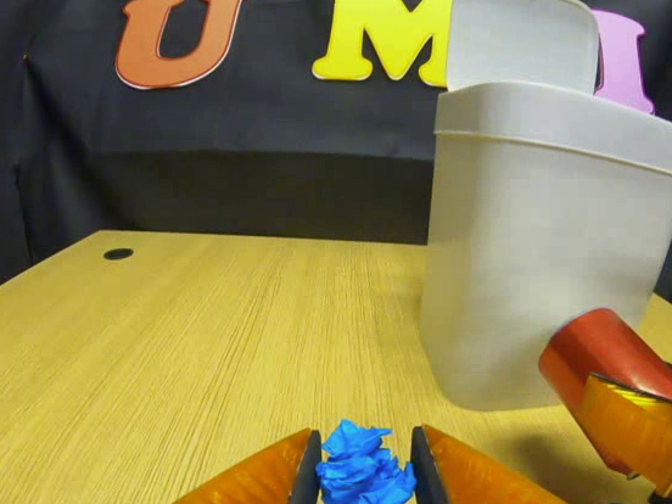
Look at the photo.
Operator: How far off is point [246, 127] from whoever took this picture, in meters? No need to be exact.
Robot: roughly 0.65 meters
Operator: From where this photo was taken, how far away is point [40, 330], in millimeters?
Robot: roughly 326 millimeters
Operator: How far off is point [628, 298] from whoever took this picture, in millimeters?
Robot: roughly 235 millimeters
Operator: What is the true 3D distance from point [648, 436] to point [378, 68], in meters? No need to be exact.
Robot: roughly 0.69 meters
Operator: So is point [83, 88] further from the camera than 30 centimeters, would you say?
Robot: yes
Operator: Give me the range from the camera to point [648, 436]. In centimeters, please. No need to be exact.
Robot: roughly 11 centimeters
